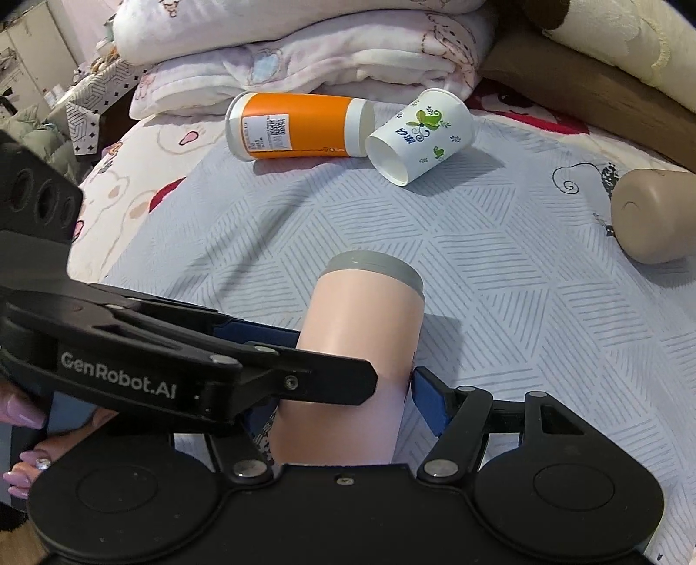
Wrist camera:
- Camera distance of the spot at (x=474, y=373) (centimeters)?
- ~18.6 centimeters
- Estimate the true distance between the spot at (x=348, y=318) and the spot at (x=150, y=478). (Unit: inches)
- ~3.8 inches
